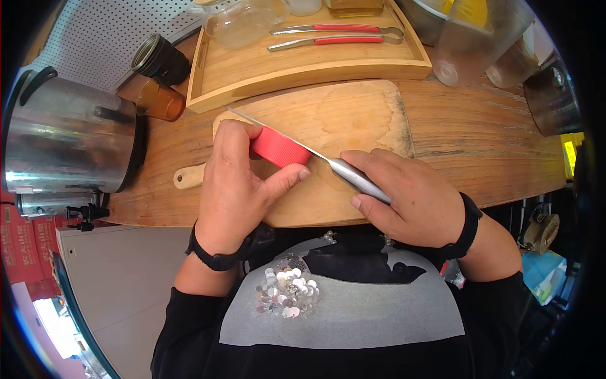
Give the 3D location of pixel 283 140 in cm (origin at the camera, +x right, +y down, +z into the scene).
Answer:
(-0.8, -4.9, 19.0)

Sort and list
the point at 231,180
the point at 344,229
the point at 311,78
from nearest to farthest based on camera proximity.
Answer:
the point at 231,180 < the point at 311,78 < the point at 344,229

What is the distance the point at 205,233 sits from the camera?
18.3 cm

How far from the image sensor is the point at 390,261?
18.2 centimetres

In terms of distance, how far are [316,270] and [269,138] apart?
144 mm

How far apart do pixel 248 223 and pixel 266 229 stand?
5.4 centimetres

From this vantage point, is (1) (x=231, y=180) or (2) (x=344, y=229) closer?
(1) (x=231, y=180)

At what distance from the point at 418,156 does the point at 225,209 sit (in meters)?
0.243

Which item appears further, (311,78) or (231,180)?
(311,78)

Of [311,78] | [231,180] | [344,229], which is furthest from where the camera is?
[344,229]

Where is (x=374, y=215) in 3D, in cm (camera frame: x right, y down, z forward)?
(7.7, 2.4, 16.8)

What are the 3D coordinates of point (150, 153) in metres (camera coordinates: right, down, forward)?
(-0.302, -0.077, 0.330)

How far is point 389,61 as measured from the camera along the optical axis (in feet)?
0.618

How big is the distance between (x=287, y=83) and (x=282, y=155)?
0.416 feet

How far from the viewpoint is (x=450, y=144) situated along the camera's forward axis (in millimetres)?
204

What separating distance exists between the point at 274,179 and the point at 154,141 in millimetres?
324

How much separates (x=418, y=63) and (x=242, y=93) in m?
0.256

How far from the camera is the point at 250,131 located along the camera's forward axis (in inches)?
6.94

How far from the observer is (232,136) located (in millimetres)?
159

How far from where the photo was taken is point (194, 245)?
195 mm

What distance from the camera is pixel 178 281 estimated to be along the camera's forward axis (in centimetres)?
24.9

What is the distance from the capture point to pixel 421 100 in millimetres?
214
